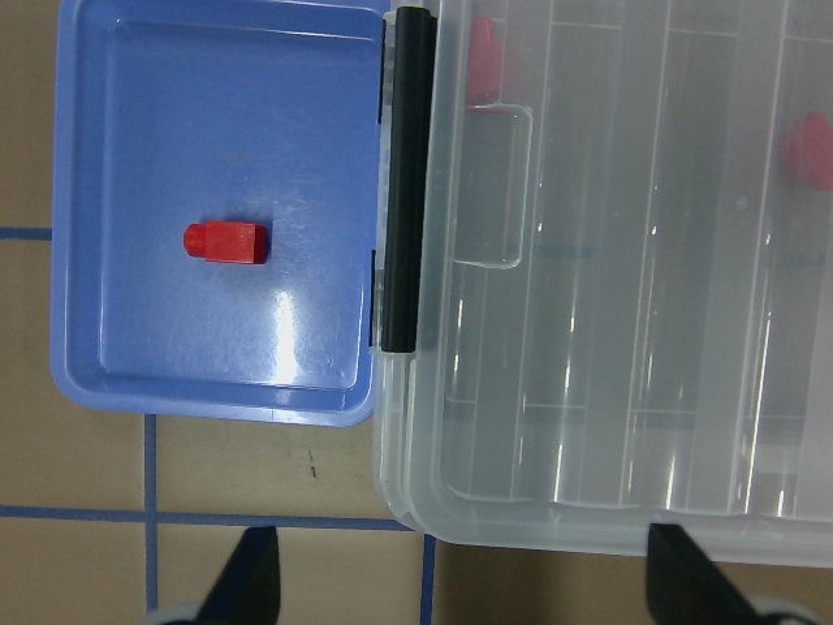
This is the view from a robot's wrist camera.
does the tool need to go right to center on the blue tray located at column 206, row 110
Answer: no
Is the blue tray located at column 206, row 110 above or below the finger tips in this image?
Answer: above
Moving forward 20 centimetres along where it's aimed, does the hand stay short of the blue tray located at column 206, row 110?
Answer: yes
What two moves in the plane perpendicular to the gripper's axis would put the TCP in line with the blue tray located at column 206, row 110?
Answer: left: 18.3 centimetres and up: 18.7 centimetres
